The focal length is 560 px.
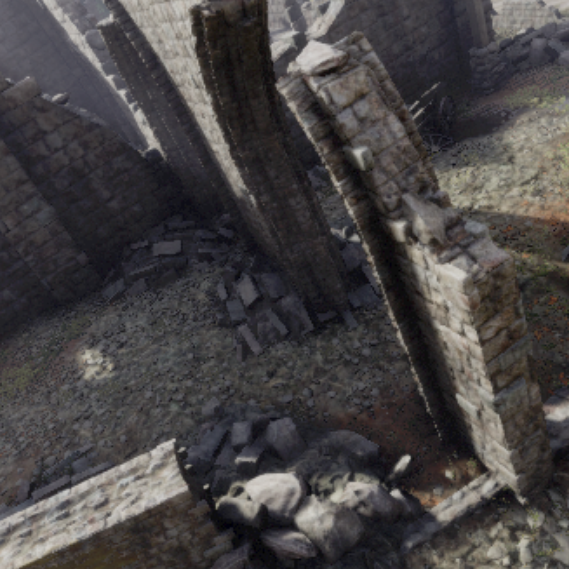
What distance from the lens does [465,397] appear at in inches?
267

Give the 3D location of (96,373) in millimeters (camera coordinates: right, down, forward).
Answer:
(-3890, 1855, 11323)

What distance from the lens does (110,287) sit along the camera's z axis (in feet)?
46.8

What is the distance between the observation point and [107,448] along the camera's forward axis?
9599mm

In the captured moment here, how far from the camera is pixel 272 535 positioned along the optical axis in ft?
23.2

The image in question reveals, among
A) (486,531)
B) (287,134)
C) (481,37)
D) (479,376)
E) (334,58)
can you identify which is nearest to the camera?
(334,58)

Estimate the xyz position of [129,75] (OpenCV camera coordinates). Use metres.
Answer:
(-3.54, -4.71, 12.91)

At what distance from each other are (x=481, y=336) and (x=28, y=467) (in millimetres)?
8254

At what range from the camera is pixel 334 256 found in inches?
392

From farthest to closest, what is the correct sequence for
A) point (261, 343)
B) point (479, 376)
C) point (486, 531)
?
point (261, 343), point (486, 531), point (479, 376)

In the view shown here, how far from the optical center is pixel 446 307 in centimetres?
578

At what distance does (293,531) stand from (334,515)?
60cm

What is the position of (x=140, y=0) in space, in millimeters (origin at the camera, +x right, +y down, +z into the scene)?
(-2263, -4397, 8931)

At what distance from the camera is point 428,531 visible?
282 inches

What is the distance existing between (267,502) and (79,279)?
9.48 m

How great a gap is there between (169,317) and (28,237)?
4.49 meters

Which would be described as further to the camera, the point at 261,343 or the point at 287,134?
the point at 261,343

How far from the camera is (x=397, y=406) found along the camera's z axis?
8.66 m

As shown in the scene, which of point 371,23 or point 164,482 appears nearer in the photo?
point 164,482

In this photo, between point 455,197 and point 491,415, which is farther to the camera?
point 455,197

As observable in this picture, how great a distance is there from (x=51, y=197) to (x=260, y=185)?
7468 mm

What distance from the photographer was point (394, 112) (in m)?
5.64

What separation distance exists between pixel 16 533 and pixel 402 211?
18.7 ft
